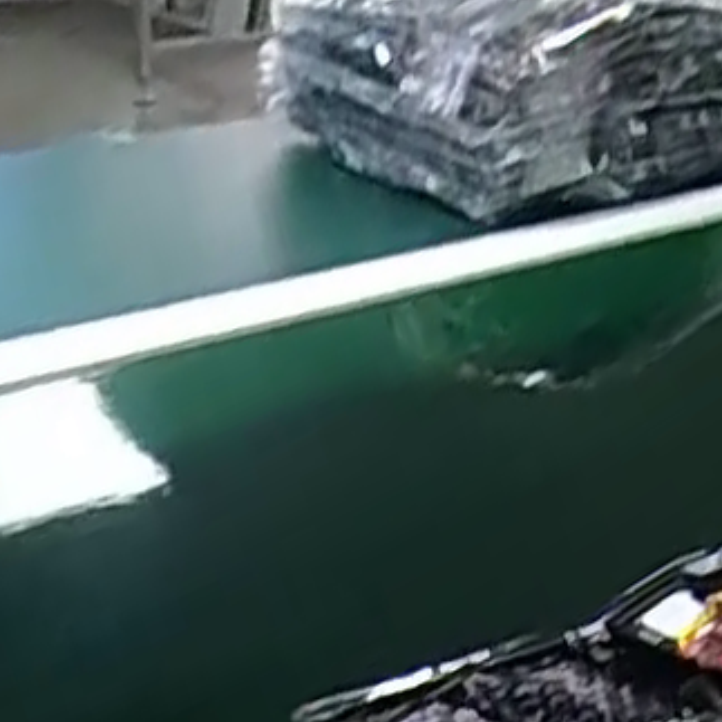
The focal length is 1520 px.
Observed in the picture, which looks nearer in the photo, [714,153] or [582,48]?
[582,48]

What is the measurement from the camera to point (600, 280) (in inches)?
43.03

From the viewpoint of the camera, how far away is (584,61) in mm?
1005

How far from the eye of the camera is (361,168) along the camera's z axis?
3.705ft

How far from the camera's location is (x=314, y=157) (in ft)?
3.868

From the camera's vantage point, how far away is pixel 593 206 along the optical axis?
3.561 ft

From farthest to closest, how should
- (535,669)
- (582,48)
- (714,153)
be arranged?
1. (714,153)
2. (582,48)
3. (535,669)

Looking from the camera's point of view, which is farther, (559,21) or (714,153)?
(714,153)

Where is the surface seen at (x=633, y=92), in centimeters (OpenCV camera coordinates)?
(18.7, -18.2, 105.4)

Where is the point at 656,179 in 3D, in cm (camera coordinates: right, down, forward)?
(21.6, -13.2, 112.0)

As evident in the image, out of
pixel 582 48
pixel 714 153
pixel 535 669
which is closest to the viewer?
pixel 535 669

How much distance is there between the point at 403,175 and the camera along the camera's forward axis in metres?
1.079

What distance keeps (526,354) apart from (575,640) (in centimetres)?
66.8

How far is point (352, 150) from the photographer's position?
1.127 metres

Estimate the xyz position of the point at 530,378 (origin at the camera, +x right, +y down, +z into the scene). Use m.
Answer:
(0.125, 0.013, 1.112)

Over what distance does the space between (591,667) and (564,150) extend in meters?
0.651

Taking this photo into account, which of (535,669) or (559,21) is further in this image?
(559,21)

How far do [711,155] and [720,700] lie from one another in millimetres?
826

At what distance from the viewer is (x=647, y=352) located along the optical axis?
119.5cm

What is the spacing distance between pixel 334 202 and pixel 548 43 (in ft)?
0.818

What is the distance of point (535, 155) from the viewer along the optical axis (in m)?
1.004

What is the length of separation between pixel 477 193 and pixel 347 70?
0.144 metres

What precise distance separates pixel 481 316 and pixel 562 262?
0.223ft
